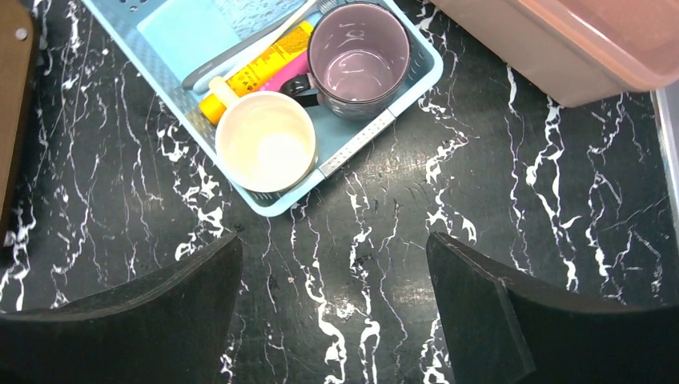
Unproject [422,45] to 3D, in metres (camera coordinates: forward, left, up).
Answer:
(0.300, -0.071, 0.131)

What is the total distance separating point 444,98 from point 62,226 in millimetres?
452

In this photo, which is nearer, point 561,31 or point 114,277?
point 561,31

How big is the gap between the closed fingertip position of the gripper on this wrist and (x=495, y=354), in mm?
81

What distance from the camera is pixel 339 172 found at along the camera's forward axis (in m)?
0.38

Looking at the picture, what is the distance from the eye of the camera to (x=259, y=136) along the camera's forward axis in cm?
28.0

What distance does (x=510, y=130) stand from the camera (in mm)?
377

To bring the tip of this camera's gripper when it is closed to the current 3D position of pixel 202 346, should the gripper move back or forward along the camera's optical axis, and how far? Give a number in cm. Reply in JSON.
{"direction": "back", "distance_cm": 4.4}

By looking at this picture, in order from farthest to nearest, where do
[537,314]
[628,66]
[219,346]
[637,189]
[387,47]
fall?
[637,189], [387,47], [628,66], [219,346], [537,314]

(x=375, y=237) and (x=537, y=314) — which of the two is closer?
(x=537, y=314)

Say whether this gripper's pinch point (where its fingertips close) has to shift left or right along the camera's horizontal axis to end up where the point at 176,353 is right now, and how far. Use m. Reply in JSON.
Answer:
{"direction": "left", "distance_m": 0.034}

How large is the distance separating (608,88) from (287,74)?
0.955ft

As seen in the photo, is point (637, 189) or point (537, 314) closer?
point (537, 314)

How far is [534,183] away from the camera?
37.3 centimetres

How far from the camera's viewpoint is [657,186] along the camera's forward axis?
369 millimetres

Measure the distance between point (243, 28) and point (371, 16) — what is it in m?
0.16

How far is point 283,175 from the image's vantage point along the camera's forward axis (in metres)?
0.28

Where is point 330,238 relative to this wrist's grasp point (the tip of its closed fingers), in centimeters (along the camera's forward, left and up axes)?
(22.9, 0.3, -2.9)

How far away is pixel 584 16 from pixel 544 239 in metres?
0.22

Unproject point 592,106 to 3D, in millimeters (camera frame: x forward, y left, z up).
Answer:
(374, -276, 98)

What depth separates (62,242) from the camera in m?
0.39

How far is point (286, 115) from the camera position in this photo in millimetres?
280

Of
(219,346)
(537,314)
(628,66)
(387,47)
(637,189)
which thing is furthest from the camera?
(637,189)

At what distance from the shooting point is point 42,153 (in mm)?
393

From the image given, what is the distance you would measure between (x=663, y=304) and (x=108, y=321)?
0.49m

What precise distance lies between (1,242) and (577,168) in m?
0.63

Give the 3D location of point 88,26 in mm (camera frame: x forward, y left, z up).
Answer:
(398, 292, 197)
